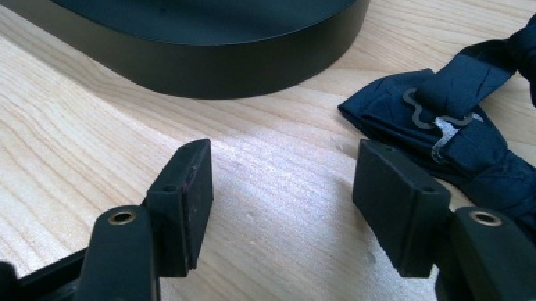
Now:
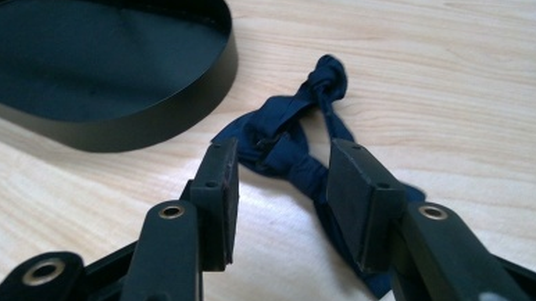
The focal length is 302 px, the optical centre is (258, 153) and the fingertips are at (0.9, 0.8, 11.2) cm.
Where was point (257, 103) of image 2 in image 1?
[397, 64]
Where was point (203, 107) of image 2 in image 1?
[321, 57]
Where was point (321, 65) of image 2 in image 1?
out of view
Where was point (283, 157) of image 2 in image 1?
[478, 152]
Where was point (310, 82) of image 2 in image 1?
[520, 44]
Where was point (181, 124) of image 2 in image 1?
[289, 75]
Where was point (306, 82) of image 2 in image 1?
[494, 44]
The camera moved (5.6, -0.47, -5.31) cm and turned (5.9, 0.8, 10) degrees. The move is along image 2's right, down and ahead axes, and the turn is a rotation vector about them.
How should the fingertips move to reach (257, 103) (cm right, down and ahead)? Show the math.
Same point in image 1: (397, 64)
Lens distortion: small
Without the rotation = (397, 64) rotated by (-5.9, -0.8, -10) degrees = (374, 76)
Disparity in x = 374 - 257 = 117 px
Pixels from centre = 374 - 258 = 116 px
Depth = (focal length · move right - pixels from centre · move ahead) / disparity = (302 · 5.6 - 116 · (-5.31)) / 117 = (1691.2 - (-615.96)) / 117 = 2307.16 / 117 = 19.7 cm
Right of the camera = (x - centre x) · depth / focal length = (257 - 258) · 19.7 / 302 = -0.1 cm
Down from the camera = (y - centre y) · depth / focal length = (103 - 153) · 19.7 / 302 = -3.3 cm
From the fingertips = (right, down, depth) - fingertips = (-0.1, -3.3, 19.7) - (0.9, 0.8, 11.2) = (-1.0, -4.1, 8.5) cm
Between the fingers? no
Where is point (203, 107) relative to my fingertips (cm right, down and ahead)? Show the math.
Same point in image 1: (321, 57)
Lens distortion: small
Without the rotation = (321, 57) rotated by (-5.9, -0.8, -10) degrees = (301, 82)
Disparity in x = 301 - 203 = 98 px
Pixels from centre = 301 - 258 = 43 px
Depth = (focal length · move right - pixels from centre · move ahead) / disparity = (302 · 5.6 - 43 · (-5.31)) / 98 = (1691.2 - (-228.33)) / 98 = 1919.53 / 98 = 19.6 cm
Right of the camera = (x - centre x) · depth / focal length = (203 - 258) · 19.6 / 302 = -3.6 cm
Down from the camera = (y - centre y) · depth / focal length = (107 - 153) · 19.6 / 302 = -3.0 cm
From the fingertips = (right, down, depth) - fingertips = (-3.6, -3.0, 19.6) - (0.9, 0.8, 11.2) = (-4.5, -3.8, 8.4) cm
Between the fingers? no
